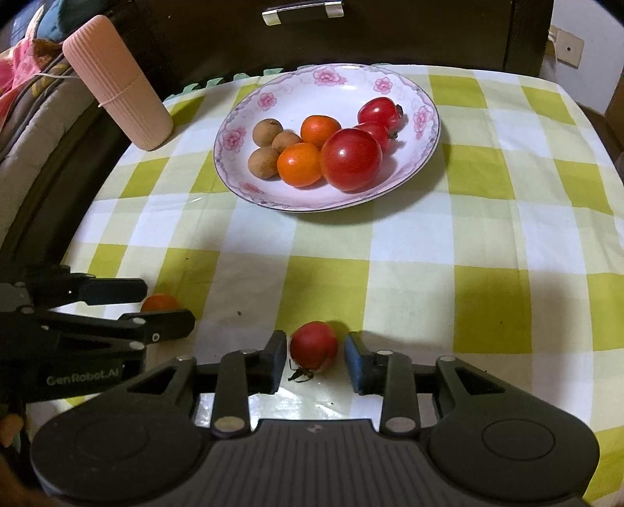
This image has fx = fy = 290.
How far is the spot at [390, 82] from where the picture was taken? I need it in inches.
8.5in.
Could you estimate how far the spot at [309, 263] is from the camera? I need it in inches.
7.7in.
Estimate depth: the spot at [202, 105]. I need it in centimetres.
31.0cm.
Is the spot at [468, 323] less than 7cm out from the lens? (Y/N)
N.
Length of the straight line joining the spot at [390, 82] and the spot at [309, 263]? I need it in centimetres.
18.2cm.
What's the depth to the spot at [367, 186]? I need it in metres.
0.195m.
